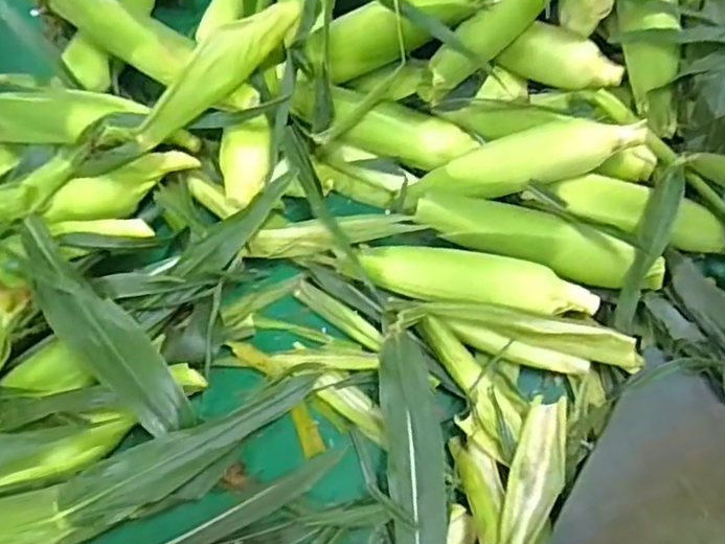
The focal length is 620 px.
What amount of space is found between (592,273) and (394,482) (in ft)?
0.849

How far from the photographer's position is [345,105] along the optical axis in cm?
63.2

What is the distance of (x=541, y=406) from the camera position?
0.527 meters

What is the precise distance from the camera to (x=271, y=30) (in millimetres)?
624

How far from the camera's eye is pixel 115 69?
722 mm

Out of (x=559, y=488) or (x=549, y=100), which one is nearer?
(x=559, y=488)

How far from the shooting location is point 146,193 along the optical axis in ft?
2.142

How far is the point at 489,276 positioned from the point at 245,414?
248mm

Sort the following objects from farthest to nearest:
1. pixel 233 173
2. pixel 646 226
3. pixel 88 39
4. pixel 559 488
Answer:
pixel 88 39
pixel 233 173
pixel 646 226
pixel 559 488

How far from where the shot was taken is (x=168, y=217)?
0.656 metres

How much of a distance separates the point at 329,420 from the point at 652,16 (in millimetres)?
484

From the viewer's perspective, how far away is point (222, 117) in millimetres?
631

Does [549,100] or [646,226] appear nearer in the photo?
[646,226]

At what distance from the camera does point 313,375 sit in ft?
1.901

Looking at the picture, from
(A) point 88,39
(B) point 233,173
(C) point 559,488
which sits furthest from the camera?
(A) point 88,39

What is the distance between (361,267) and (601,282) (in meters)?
0.225

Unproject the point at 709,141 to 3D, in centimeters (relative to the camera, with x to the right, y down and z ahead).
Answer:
(33.3, -12.5, 57.4)

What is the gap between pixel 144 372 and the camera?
0.536 meters

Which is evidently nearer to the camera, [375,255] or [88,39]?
[375,255]

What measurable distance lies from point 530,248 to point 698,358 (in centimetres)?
17.7

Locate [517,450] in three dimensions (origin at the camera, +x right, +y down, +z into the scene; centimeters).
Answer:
(12.9, 14.9, 50.9)

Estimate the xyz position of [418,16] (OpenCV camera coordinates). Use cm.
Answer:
(5.3, -23.7, 57.9)

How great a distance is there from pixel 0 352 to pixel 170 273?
143 millimetres
